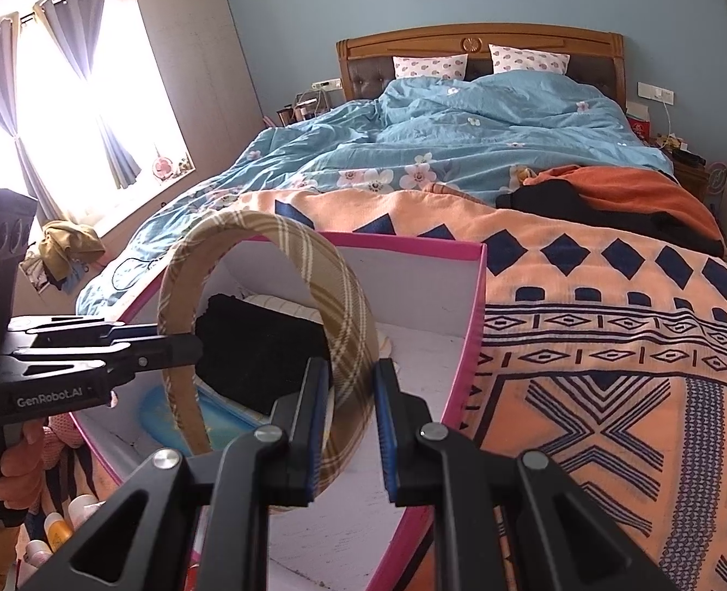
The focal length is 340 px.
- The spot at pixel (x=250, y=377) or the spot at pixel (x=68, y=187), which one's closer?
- the spot at pixel (x=250, y=377)
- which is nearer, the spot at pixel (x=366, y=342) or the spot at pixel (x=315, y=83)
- the spot at pixel (x=366, y=342)
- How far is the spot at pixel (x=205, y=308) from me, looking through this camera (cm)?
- approximately 35.0 centimeters
